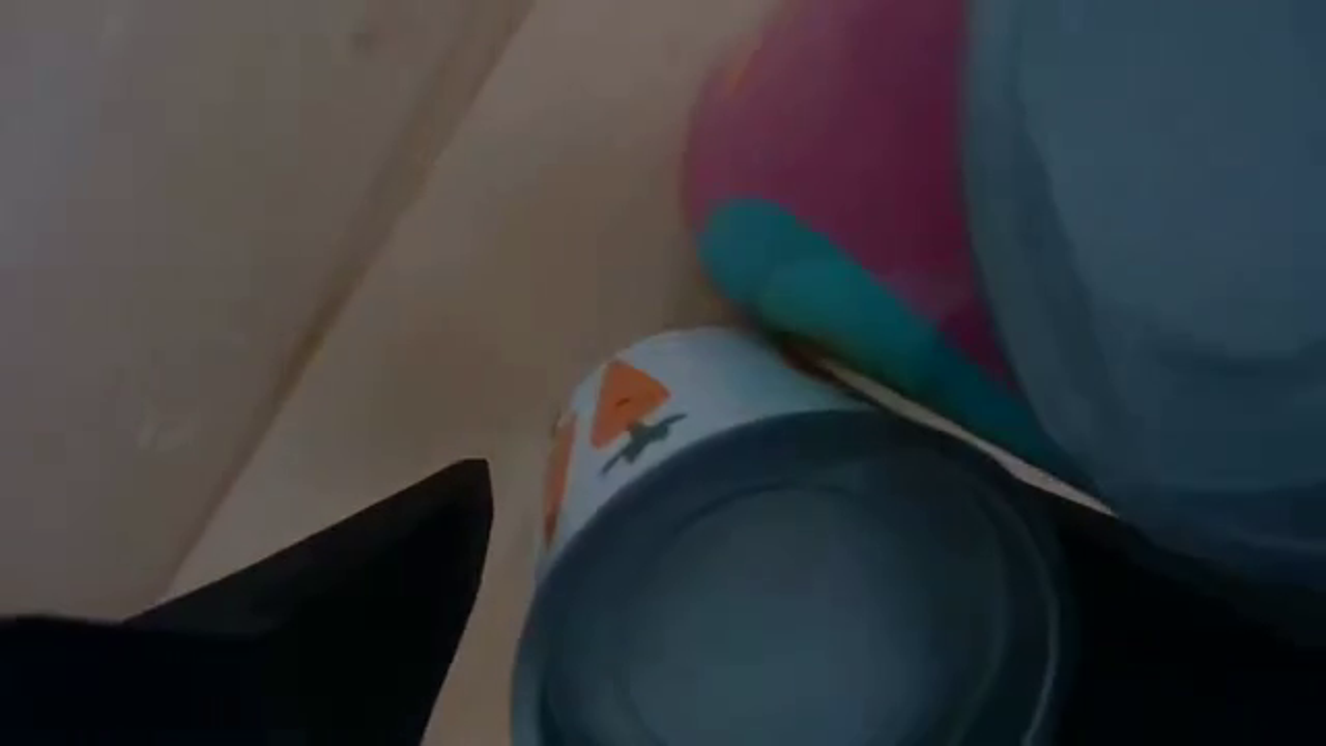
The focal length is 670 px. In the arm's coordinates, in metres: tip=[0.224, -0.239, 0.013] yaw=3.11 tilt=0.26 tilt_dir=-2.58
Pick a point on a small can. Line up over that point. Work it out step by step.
Small can: pixel (788, 593)
Where the gripper would land: (729, 496)
Offset right in the image ≈ -0.003 m
Offset up in the image ≈ 0.000 m
Image right, in the arm's axes = (cos(yaw), sin(yaw)) = (cos(3.11), sin(3.11)) = (-1.000, 0.032)
Image up, in the arm's axes = (-sin(yaw), cos(yaw)) = (-0.032, -1.000)
Move = offset right * image right + offset up * image up = -0.003 * (-1.000, 0.032) + 0.000 * (-0.032, -1.000) = (0.003, 0.000) m
New position = tip + move = (0.224, -0.239) + (0.003, 0.000) = (0.227, -0.239) m
Length of the move = sqrt(0.003^2 + 0.000^2) = 0.003 m
Lined up already (within 0.02 m)? 0.003 < 0.02, so yes
